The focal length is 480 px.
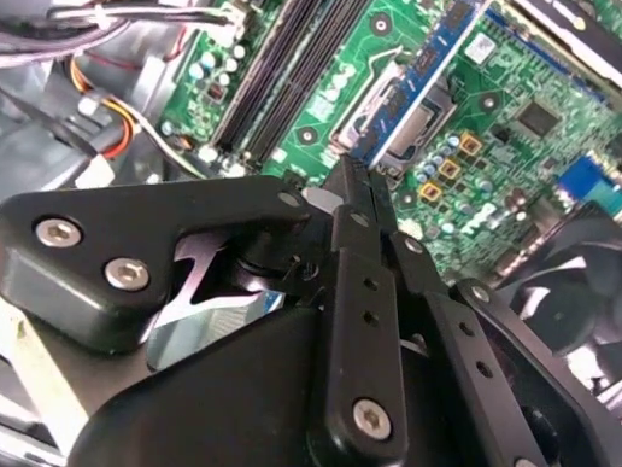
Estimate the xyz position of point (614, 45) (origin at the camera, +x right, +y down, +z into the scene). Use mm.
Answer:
(120, -74, 183)

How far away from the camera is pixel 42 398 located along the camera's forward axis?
74 mm

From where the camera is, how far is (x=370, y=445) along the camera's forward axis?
0.205 ft

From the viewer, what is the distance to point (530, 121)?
0.879 feet

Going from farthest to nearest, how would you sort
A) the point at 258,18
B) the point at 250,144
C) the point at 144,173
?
the point at 144,173 > the point at 250,144 > the point at 258,18

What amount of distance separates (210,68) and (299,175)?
0.08m

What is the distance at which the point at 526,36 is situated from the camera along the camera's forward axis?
0.667 ft

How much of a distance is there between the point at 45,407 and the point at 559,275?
0.765 feet

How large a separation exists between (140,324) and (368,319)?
0.129 ft

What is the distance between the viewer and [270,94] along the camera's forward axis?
27.4cm

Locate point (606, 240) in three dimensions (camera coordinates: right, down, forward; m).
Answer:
(0.139, 0.003, 0.220)

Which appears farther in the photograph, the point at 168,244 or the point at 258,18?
the point at 258,18

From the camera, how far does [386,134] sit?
0.563 ft

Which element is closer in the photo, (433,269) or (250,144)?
(433,269)

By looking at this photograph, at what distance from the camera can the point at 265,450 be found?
6.3 centimetres

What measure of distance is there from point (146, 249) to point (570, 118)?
0.27m

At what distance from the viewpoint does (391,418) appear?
6.8 centimetres

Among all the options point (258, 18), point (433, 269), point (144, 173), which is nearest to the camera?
point (433, 269)

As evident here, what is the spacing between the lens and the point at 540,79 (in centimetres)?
25.7

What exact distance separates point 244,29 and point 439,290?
18.9 cm

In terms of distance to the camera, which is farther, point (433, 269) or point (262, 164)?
point (262, 164)

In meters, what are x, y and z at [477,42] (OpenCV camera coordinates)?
(0.089, -0.102, 0.250)

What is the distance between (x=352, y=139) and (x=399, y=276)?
17.6 centimetres
